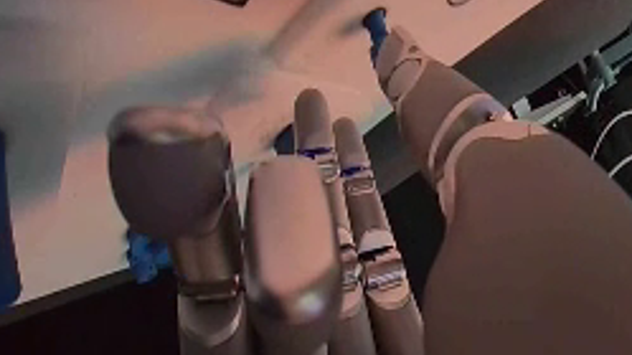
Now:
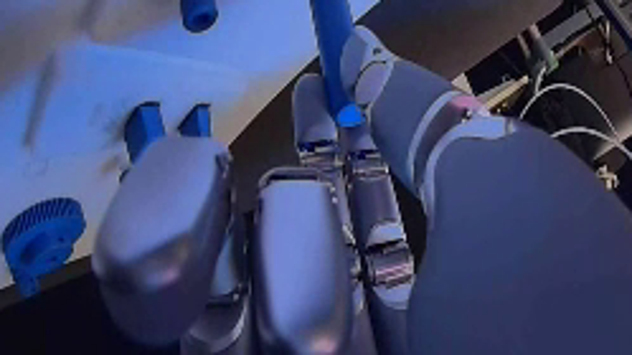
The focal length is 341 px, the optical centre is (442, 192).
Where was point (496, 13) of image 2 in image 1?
[571, 42]
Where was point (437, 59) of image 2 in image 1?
[517, 82]
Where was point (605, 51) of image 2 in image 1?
out of view
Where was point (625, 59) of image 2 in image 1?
out of view
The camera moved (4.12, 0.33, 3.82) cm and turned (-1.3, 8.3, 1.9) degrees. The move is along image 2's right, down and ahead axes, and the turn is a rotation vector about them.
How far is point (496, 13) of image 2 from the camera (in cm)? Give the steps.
Same point in image 1: (571, 42)
Lens distortion: too large to triangulate
Estimated depth ≈ 41.7 cm
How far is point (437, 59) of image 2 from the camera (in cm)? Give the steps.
Same point in image 1: (517, 82)
Lens distortion: too large to triangulate
Estimated depth ≈ 44.9 cm
